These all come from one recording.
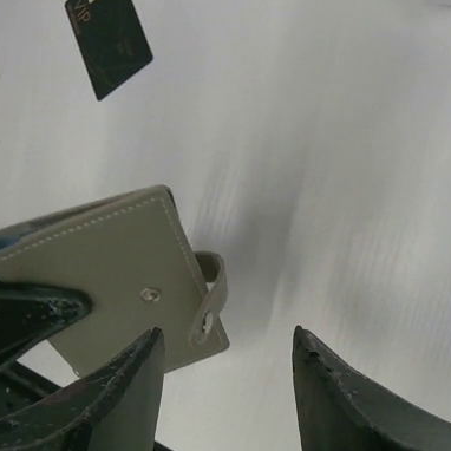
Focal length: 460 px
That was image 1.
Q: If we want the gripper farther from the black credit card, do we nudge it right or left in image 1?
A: right
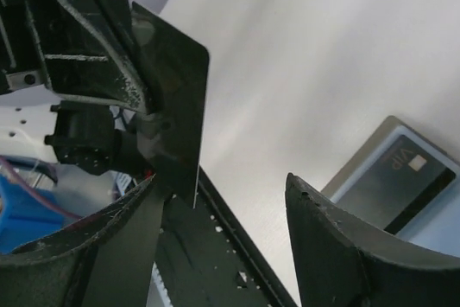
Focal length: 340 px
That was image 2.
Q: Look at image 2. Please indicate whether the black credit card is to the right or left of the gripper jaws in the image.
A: right
